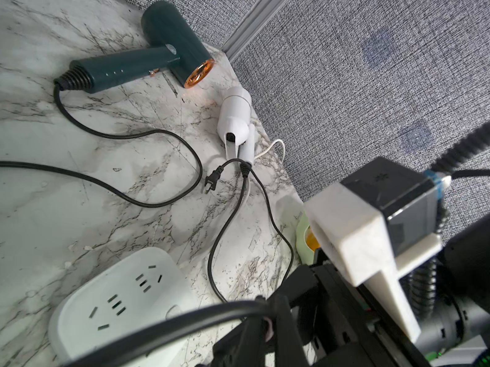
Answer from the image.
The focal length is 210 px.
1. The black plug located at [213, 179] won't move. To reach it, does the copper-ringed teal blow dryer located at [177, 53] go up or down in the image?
down
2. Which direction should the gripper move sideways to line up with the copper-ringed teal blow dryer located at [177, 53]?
left
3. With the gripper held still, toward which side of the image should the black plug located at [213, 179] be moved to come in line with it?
right
